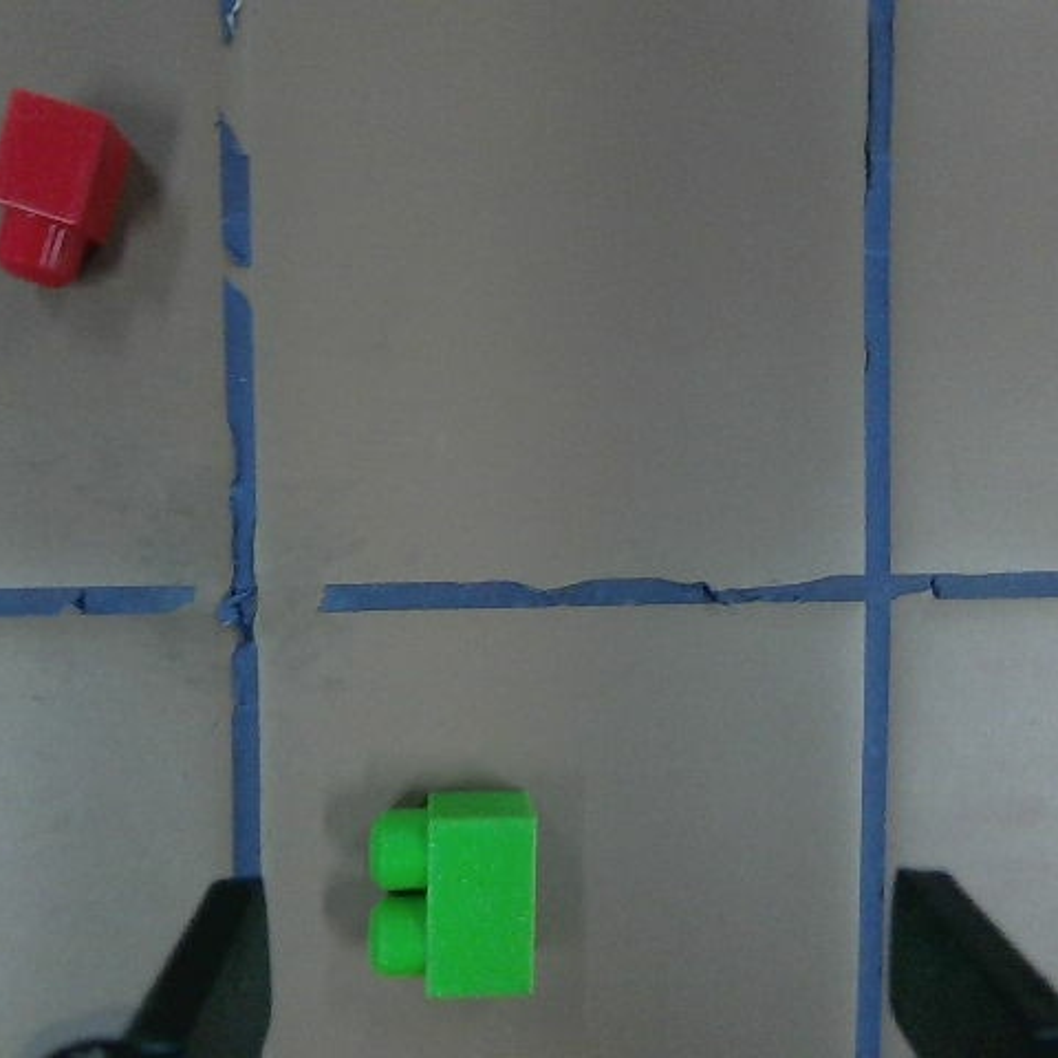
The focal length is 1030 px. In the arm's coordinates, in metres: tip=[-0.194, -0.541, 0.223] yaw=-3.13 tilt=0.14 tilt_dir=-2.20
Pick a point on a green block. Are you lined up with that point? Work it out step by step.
Green block: pixel (457, 858)
Going straight down, the gripper lands at: (481, 687)
Offset right in the image ≈ -0.012 m
Offset up in the image ≈ -0.054 m
Image right, in the arm's axes = (cos(yaw), sin(yaw)) = (cos(-3.13), sin(-3.13)) = (-1.000, -0.012)
Image up, in the arm's axes = (-sin(yaw), cos(yaw)) = (0.012, -1.000)
Move = offset right × image right + offset up × image up = -0.012 × (-1.000, -0.012) + (-0.054) × (0.012, -1.000) = (0.011, 0.054) m
Goal = tip + move = (-0.194, -0.541) + (0.011, 0.054) = (-0.183, -0.487) m
Distance to move = √(0.011² + 0.054²) = 0.055 m
Lined up (within 0.02 m)? 0.055 ≥ 0.02, so no
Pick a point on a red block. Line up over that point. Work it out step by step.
Red block: pixel (60, 159)
Going straight down, the gripper lands at: (481, 687)
Offset right in the image ≈ -0.134 m
Offset up in the image ≈ 0.181 m
Image right, in the arm's axes = (cos(yaw), sin(yaw)) = (cos(-3.13), sin(-3.13)) = (-1.000, -0.012)
Image up, in the arm's axes = (-sin(yaw), cos(yaw)) = (0.012, -1.000)
Move = offset right × image right + offset up × image up = -0.134 × (-1.000, -0.012) + 0.181 × (0.012, -1.000) = (0.136, -0.179) m
Goal = tip + move = (-0.194, -0.541) + (0.136, -0.179) = (-0.058, -0.720) m
Distance to move = √(0.136² + (-0.179)²) = 0.225 m
Lined up to begin with (within 0.02 m)? 0.225 ≥ 0.02, so no
